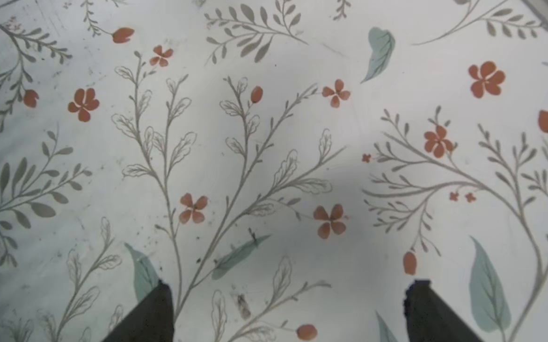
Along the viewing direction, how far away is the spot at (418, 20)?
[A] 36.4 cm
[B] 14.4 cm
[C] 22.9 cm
B
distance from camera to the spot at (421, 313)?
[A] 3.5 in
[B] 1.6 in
A
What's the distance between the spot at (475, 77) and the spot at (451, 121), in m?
0.024 m.
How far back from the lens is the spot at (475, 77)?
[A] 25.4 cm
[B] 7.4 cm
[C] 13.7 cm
C
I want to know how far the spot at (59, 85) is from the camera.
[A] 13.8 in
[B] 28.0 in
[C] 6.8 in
C
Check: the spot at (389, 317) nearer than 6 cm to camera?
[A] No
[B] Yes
A
